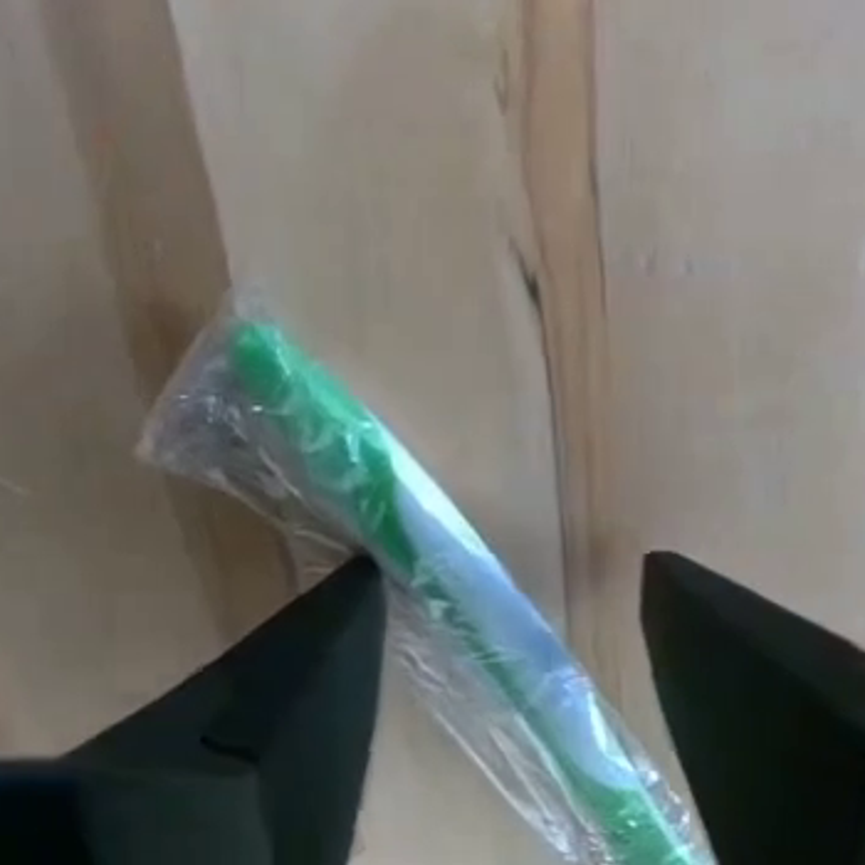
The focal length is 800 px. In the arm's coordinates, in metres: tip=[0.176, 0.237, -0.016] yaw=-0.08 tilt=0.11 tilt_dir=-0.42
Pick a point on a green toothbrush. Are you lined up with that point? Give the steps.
Green toothbrush: pixel (381, 535)
Where the gripper would land: (525, 580)
Gap right in the image ≈ -0.019 m
Gap up in the image ≈ 0.013 m
Image right, in the arm's axes = (cos(yaw), sin(yaw)) = (cos(-0.08), sin(-0.08)) = (0.997, -0.080)
Image up, in the arm's axes = (-sin(yaw), cos(yaw)) = (0.080, 0.997)
Move = gap right × image right + gap up × image up = -0.019 × (0.997, -0.080) + 0.013 × (0.080, 0.997) = (-0.018, 0.014) m
Target = tip + move = (0.176, 0.237) + (-0.018, 0.014) = (0.158, 0.251) m
Distance to move = √((-0.018)² + 0.014²) = 0.023 m
Lined up (within 0.02 m)? 0.023 ≥ 0.02, so no
